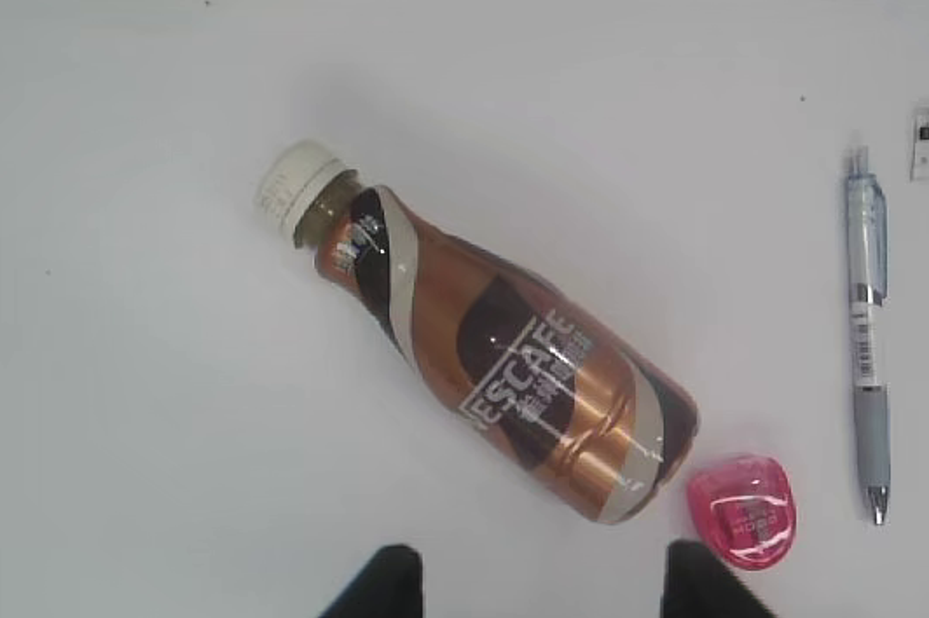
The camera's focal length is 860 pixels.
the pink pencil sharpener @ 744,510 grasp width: 39 millimeters
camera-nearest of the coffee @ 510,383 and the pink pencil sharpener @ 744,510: The coffee
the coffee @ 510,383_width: 50 millimeters
